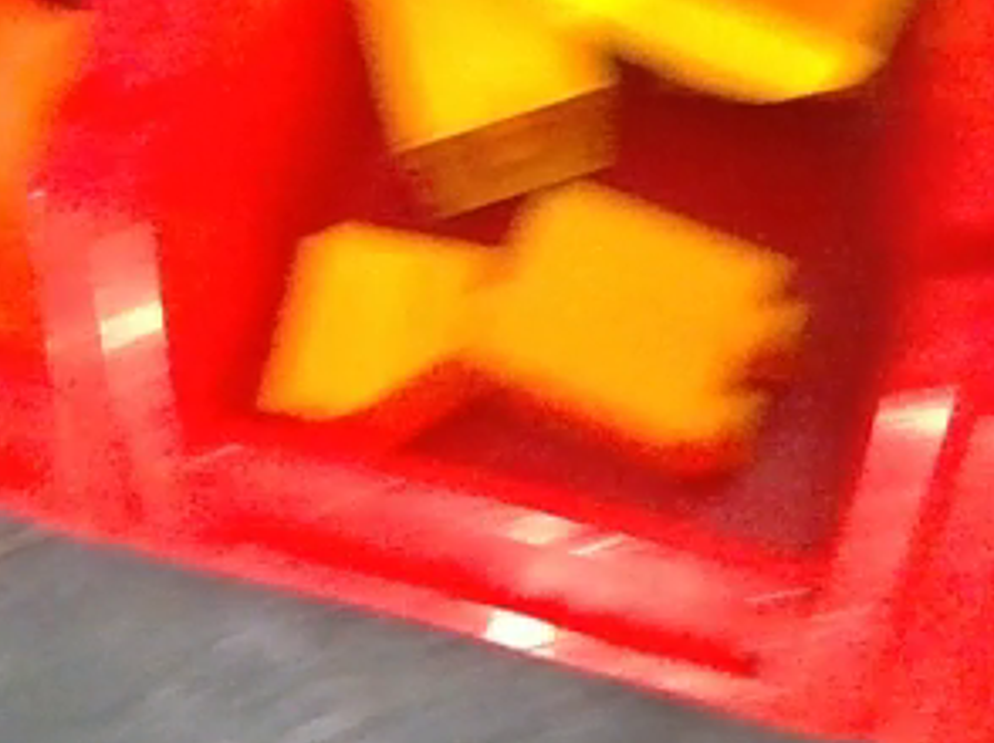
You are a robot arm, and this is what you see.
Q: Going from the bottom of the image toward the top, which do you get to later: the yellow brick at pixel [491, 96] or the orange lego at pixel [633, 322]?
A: the yellow brick
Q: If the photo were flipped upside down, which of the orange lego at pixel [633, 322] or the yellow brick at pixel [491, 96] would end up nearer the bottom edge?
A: the yellow brick
